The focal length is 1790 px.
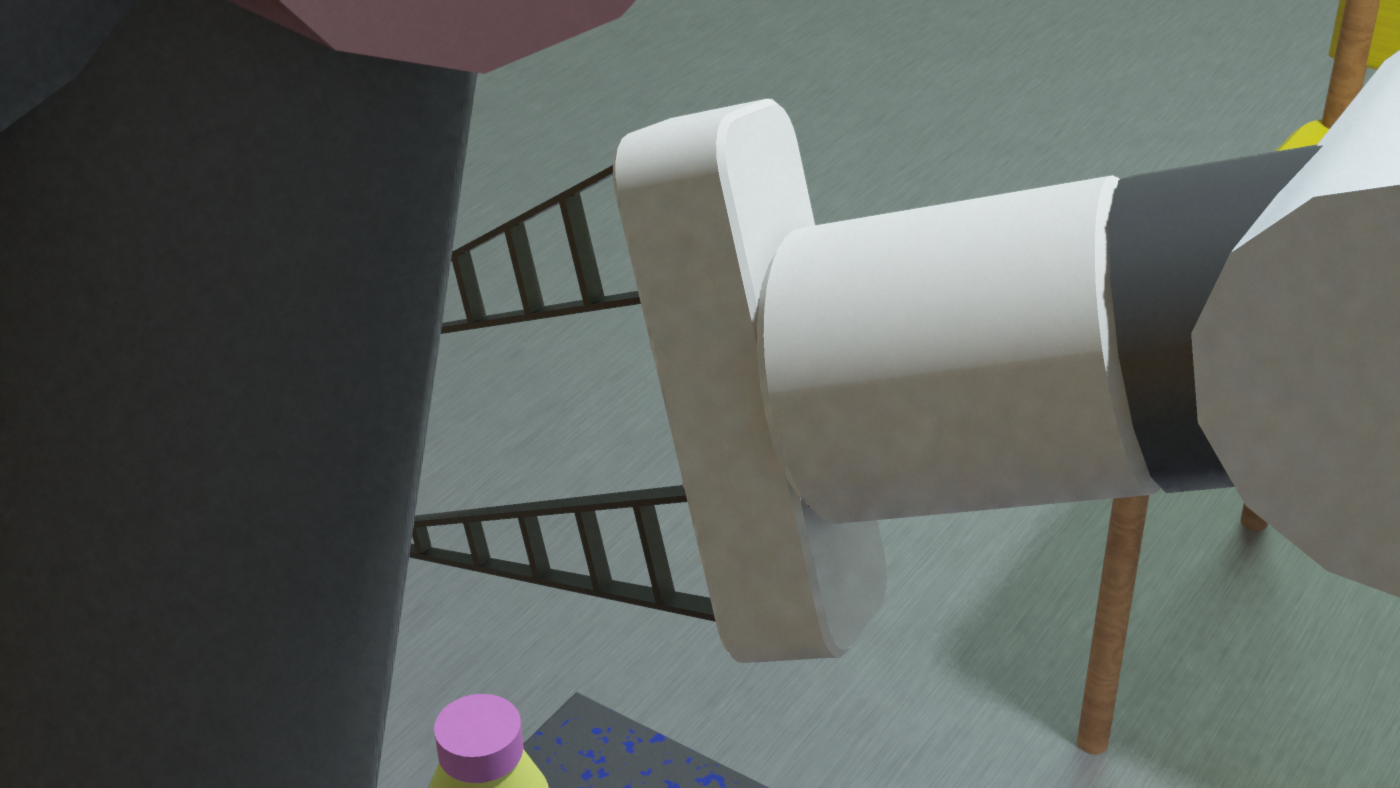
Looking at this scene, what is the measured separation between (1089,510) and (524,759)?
133.7 cm

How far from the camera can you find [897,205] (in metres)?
2.419

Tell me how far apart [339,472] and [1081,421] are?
0.188m

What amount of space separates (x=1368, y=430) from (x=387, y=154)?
0.210 m

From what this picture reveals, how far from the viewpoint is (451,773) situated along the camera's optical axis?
61.9 centimetres

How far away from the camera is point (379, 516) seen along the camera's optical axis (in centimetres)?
23.7

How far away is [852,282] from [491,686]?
4.440 feet

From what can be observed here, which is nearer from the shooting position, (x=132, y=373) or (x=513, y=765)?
(x=132, y=373)

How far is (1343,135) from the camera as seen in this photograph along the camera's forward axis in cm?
35.4

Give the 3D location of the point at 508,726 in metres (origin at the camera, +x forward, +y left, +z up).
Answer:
(0.621, 0.067, -0.116)

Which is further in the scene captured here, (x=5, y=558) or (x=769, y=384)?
(x=769, y=384)

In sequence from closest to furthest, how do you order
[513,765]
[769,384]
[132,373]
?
[132,373] < [769,384] < [513,765]

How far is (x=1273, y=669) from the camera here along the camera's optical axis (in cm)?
168.7

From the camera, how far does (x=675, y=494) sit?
0.443m

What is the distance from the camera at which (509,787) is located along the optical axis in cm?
62.4

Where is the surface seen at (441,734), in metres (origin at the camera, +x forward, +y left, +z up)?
(0.619, 0.089, -0.118)

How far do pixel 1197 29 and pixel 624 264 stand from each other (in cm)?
113.5

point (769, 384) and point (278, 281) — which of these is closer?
point (278, 281)

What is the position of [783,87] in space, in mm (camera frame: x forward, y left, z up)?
(2720, -127, 466)

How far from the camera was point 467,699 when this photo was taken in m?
0.632

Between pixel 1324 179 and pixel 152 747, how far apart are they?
22.5 cm

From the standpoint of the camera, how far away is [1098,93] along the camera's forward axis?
268.5 cm

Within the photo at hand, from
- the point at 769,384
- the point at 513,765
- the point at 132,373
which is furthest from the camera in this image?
the point at 513,765
